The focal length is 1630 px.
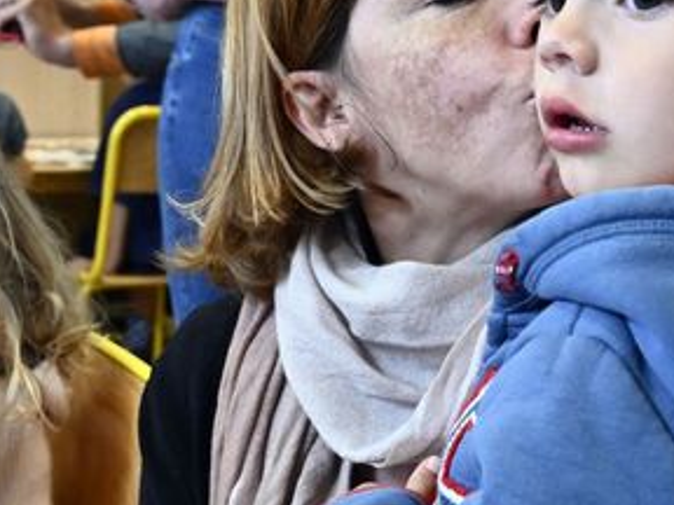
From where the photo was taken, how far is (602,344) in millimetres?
710

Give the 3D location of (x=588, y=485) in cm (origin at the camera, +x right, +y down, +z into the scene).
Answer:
(10, 10, 69)

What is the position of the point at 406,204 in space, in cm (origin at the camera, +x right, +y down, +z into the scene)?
(5, -3, 116)

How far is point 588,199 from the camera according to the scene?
74 cm

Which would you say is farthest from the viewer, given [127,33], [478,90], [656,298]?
[127,33]

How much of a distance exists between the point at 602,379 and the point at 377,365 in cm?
40

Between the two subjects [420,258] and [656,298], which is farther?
[420,258]

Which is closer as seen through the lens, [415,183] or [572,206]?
[572,206]

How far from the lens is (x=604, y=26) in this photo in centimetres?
79

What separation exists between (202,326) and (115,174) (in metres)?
2.46

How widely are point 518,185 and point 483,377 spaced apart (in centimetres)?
28

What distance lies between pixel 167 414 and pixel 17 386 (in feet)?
1.26

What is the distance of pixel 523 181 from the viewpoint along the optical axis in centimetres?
108

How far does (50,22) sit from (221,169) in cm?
214

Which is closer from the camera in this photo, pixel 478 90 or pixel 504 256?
pixel 504 256

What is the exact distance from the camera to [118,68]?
3.31 metres

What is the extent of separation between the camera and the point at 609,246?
711 millimetres

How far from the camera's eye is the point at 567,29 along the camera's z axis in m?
0.79

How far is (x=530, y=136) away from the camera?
3.49 ft

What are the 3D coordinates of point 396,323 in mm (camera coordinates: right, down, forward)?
(39, 47, 1076)

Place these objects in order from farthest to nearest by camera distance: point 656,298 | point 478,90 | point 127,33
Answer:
point 127,33
point 478,90
point 656,298

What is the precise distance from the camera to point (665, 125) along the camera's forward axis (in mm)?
777

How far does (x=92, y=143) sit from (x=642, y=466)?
14.6ft
